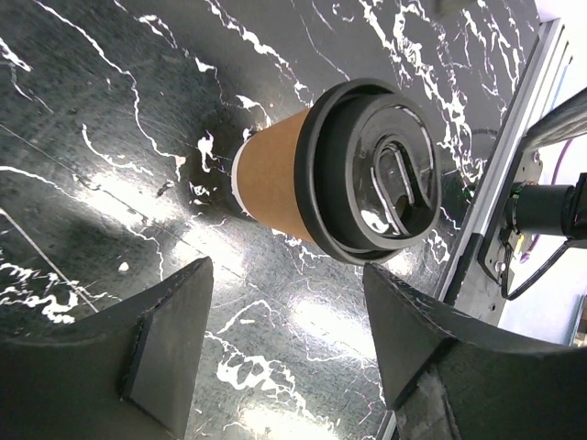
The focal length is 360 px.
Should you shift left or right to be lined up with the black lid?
Right
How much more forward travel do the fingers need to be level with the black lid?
32 mm
